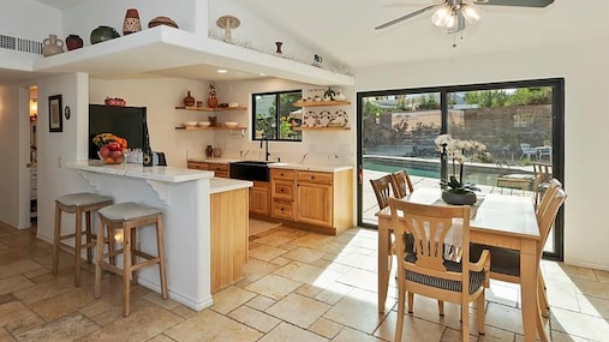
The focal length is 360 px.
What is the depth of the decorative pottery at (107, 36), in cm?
322.1
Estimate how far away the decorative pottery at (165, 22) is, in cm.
272.5
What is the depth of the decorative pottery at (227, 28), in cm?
334.0
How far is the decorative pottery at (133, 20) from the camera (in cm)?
295.7
